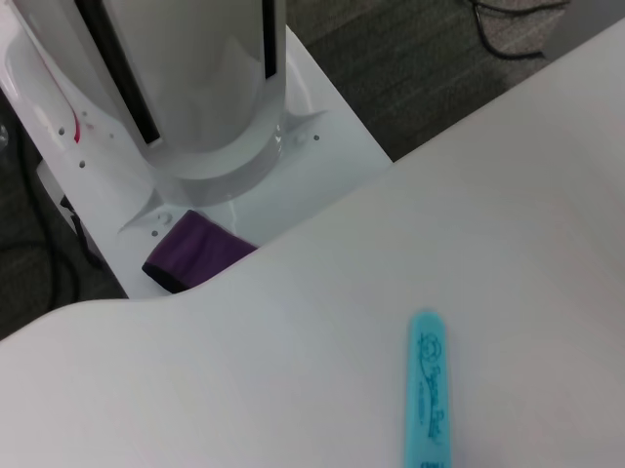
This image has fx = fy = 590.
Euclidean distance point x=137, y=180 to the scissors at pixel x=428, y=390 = 0.63 m.
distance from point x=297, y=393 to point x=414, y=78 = 1.05 m.
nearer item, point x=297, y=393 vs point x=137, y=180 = Point x=297, y=393.
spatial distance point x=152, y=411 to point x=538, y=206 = 0.19 m.
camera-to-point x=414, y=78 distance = 1.20 m.
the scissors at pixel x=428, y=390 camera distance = 0.24 m.
